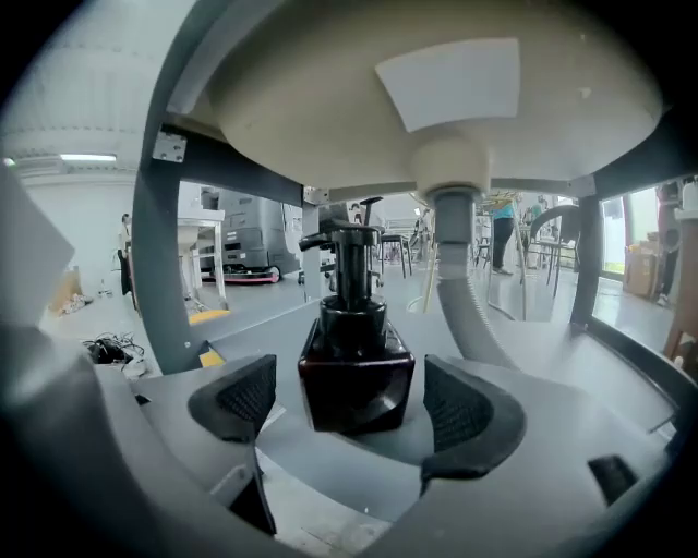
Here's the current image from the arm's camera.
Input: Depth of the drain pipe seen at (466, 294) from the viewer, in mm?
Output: 131 millimetres
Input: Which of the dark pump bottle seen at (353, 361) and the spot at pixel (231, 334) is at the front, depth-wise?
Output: The dark pump bottle seen at (353, 361)
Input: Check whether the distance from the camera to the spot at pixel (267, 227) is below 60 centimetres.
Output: No
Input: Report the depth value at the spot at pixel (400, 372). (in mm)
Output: 79 millimetres
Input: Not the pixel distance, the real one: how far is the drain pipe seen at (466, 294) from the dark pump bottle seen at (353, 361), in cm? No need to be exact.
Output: 12 centimetres
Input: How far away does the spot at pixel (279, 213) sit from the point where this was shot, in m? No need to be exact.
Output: 1.40 metres
